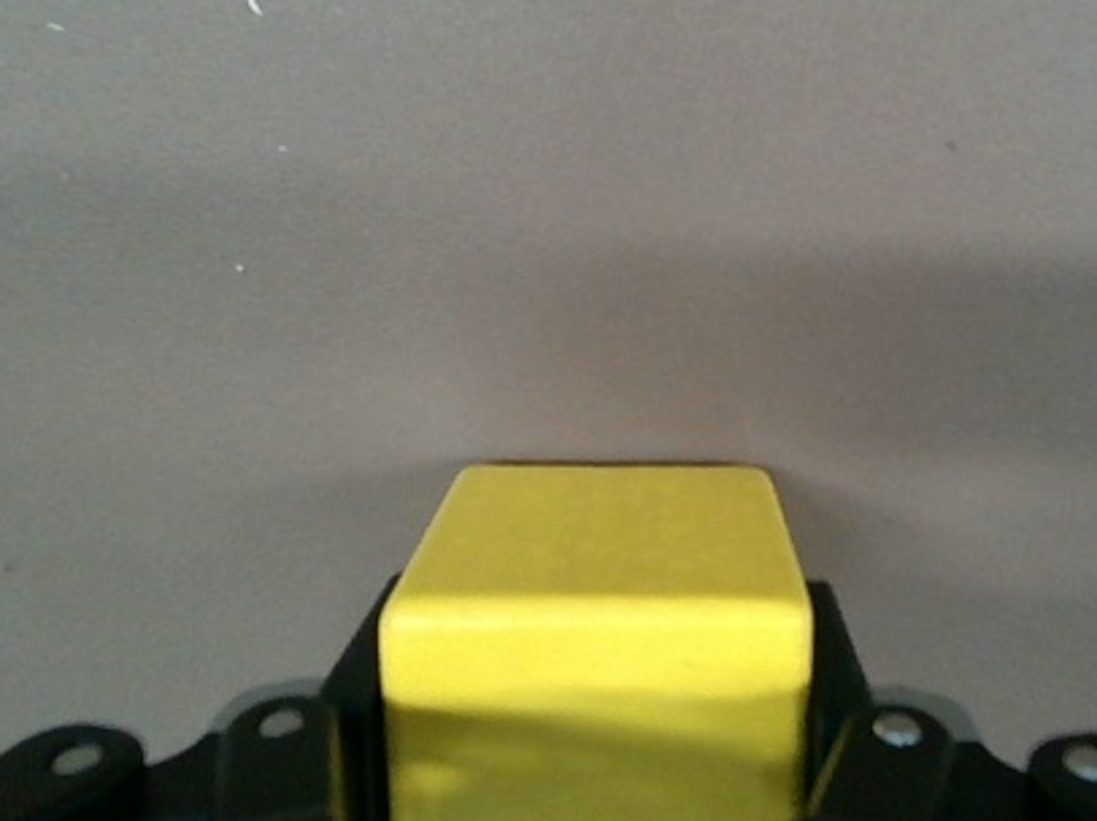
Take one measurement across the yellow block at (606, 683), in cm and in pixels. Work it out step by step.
Real size ≈ 4.9 cm
Endpoints: (385, 683), (809, 683)
Size in pixels = 809 − 385 = 424 px
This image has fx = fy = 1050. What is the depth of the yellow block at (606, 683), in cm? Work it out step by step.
Distance = focal length × real size ÷ size in pixels = 1050 × 4.9 ÷ 424 = 12.1 cm
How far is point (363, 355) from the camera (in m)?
0.166
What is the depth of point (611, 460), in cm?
16.9
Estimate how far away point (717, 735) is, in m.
0.121
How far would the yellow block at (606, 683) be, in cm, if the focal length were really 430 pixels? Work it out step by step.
Distance = focal length × real size ÷ size in pixels = 430 × 4.9 ÷ 424 = 5.0 cm
